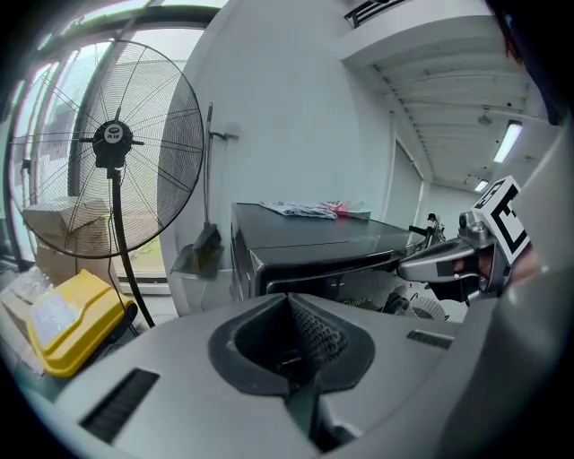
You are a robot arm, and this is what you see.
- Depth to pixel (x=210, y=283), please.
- Roughly 590 mm from the viewpoint.
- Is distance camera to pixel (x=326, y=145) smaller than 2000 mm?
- Yes
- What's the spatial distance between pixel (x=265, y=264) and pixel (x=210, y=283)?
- Around 638 mm.
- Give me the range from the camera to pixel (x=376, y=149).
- Around 1367 mm.
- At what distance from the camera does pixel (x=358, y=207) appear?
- Roughly 529 mm from the viewpoint.
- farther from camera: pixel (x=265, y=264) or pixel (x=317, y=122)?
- Pixel (x=317, y=122) is further away.
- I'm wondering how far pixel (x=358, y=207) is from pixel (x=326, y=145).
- That's roughly 741 mm.
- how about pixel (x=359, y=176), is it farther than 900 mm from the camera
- Yes
